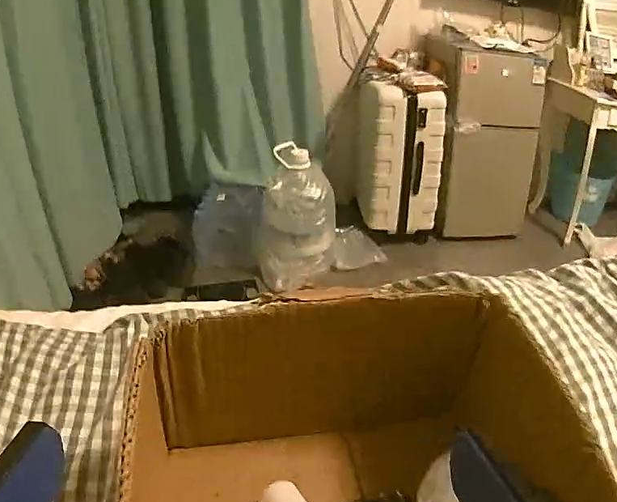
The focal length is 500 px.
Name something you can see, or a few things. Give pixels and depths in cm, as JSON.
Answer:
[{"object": "cardboard box", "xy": [324, 359], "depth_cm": 36.5}]

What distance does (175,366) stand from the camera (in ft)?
1.117

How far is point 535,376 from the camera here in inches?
12.45

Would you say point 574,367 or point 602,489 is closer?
point 602,489

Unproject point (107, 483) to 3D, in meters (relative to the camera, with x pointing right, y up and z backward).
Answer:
(-0.167, -0.195, -0.360)

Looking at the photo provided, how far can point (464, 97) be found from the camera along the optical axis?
180.9 centimetres

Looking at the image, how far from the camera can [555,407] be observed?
0.967 feet

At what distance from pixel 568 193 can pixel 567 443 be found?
2.164 metres

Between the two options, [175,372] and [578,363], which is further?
[578,363]

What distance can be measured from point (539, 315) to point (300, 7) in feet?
5.545

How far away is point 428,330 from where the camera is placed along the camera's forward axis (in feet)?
1.209

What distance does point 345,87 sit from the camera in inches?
84.01

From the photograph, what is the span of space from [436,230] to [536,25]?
1.104 metres

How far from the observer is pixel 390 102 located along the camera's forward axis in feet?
5.940

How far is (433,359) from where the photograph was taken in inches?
15.07

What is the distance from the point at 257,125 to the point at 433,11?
936 mm

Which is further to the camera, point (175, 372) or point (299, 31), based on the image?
point (299, 31)

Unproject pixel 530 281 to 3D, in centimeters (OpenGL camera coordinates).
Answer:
(29.1, -3.6, -60.3)
